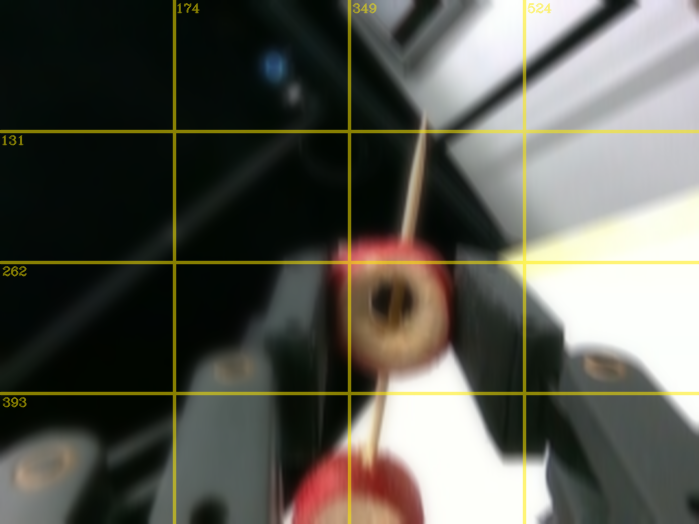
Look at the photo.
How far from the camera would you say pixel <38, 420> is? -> 3.6 ft
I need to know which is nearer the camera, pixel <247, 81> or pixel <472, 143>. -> pixel <247, 81>
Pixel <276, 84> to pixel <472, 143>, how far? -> 2.5 ft
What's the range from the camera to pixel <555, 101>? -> 4.9 ft
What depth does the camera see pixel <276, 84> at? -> 5.0 ft
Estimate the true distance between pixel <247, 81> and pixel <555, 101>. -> 3.2 ft
